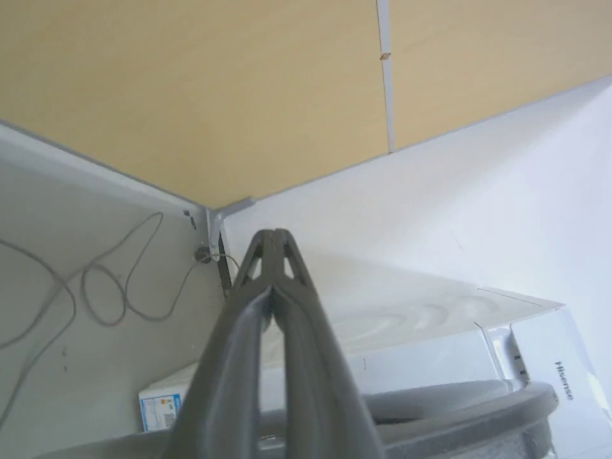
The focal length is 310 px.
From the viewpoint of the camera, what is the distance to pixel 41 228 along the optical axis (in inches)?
23.28

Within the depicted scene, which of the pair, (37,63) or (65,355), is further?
(65,355)

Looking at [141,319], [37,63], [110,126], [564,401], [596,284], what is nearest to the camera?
[37,63]

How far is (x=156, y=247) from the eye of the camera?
89.6 cm

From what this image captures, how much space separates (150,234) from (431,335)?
0.773 metres

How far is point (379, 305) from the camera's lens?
109.0cm

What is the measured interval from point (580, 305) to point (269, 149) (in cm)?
100.1

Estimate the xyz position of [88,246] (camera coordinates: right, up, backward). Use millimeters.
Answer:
(-510, -41, -687)

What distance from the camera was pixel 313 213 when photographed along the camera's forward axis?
1215 millimetres

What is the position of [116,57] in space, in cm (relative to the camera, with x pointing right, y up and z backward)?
(-29.7, 27.1, -45.1)

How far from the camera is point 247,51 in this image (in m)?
0.505

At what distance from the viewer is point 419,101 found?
2.586 feet

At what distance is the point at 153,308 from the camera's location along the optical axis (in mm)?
818

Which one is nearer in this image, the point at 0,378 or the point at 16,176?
the point at 0,378

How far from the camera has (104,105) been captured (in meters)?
0.535

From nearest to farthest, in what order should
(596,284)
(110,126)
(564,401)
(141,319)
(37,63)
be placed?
1. (37,63)
2. (564,401)
3. (110,126)
4. (141,319)
5. (596,284)

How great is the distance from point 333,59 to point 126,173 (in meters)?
0.570

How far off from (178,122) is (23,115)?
27.6 centimetres

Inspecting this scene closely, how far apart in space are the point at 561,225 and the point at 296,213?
0.847 metres

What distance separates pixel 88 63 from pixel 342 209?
2.939ft

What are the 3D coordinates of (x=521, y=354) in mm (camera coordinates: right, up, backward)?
(348, -203, -529)

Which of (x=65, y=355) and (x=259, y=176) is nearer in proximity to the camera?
(x=65, y=355)

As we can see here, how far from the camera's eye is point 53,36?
393 mm
